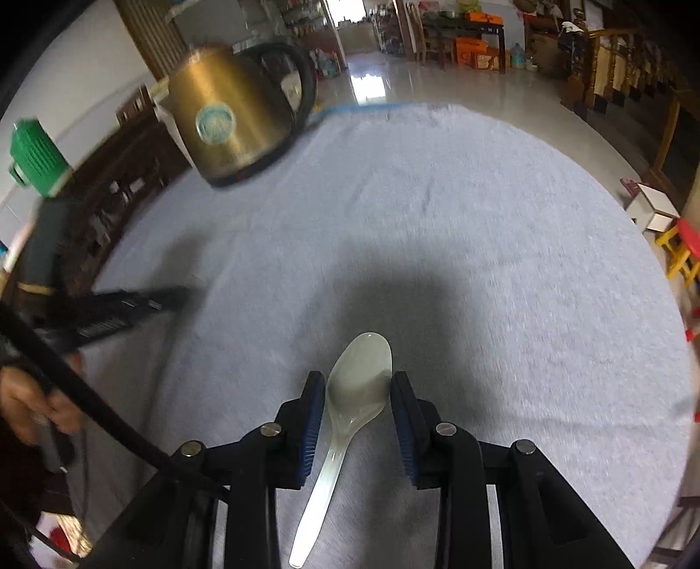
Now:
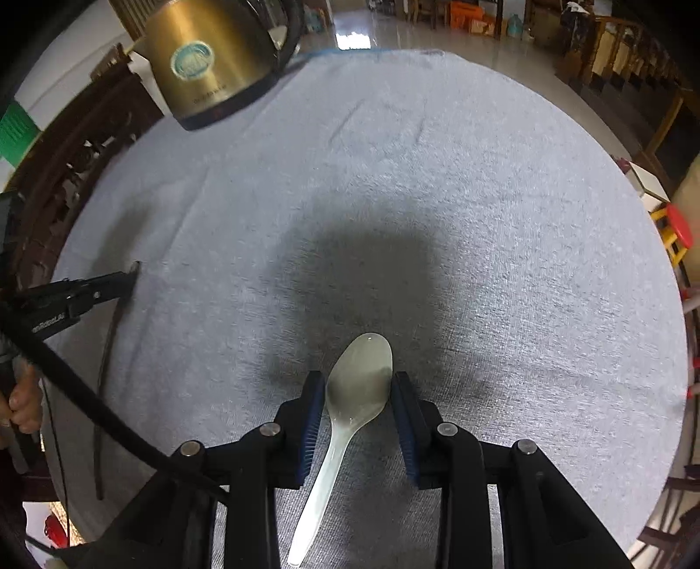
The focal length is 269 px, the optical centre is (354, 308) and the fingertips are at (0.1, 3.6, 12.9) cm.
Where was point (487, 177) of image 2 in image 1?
[488, 242]
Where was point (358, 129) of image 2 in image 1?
[371, 198]
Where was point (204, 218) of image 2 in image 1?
[235, 284]
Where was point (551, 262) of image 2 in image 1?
[547, 320]
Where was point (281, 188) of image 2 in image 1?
[303, 260]
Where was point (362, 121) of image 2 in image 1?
[374, 189]
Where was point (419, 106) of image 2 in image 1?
[427, 170]
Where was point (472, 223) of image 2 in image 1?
[473, 291]
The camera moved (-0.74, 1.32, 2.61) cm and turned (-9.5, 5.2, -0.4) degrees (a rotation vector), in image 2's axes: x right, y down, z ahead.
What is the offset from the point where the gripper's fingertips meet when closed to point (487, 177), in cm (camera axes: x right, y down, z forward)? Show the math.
Same point in image 1: (488, 242)
Lens distortion: too large to triangulate
Depth ≈ 16.5 cm
Right of the camera ≈ 9.8 cm
Down from the camera ≈ -9.7 cm
Offset = (right, down, depth) - fingertips = (9.8, -9.7, 16.5) - (0.1, 3.6, 12.9) = (9.7, -13.3, 3.6) cm
Is that point where the fingertips would close? no
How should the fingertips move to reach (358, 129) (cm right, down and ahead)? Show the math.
Same point in image 1: (371, 198)
Lens distortion: too large to triangulate
Depth ≈ 19.7 cm
Right of the camera ≈ 0.3 cm
Down from the camera ≈ -15.6 cm
Offset = (right, down, depth) - fingertips = (0.3, -15.6, 19.7) - (0.1, 3.6, 12.9) = (0.2, -19.2, 6.8) cm
Is that point where the fingertips would close? no
